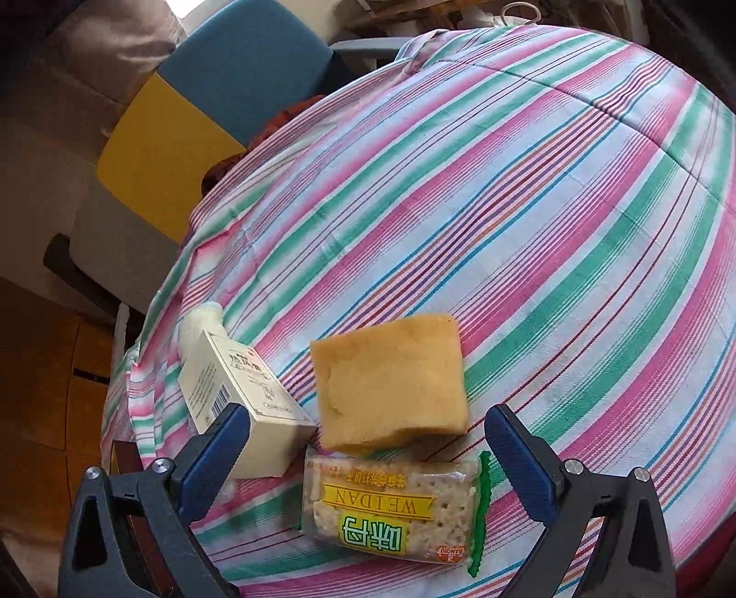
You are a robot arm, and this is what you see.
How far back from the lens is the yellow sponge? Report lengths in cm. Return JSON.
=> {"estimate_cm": 11.8}
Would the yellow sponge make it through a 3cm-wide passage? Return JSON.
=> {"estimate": false}
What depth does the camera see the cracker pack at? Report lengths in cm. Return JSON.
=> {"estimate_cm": 10.8}
